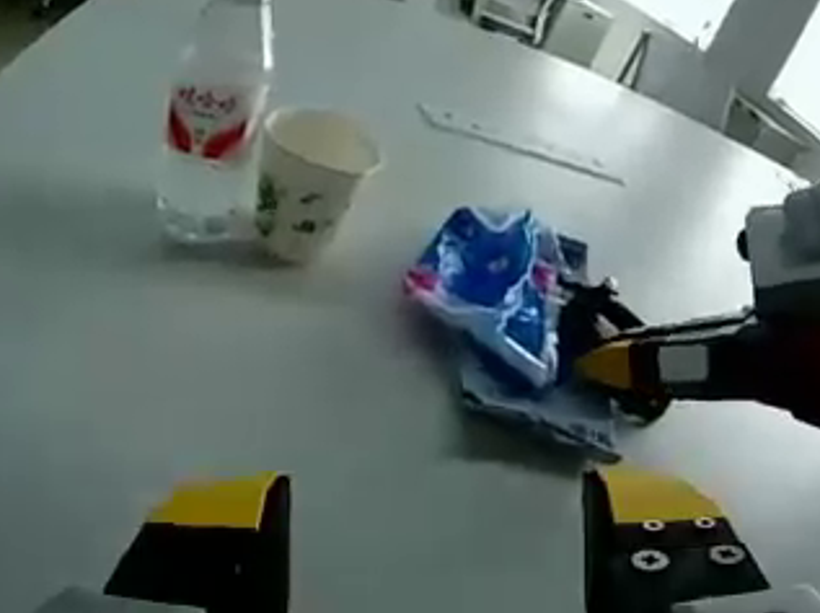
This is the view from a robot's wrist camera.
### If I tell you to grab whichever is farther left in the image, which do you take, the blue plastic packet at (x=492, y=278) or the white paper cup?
the white paper cup

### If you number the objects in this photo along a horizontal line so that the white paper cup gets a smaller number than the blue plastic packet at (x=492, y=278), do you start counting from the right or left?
left

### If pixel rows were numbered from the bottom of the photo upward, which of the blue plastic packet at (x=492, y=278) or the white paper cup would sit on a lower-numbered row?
the blue plastic packet

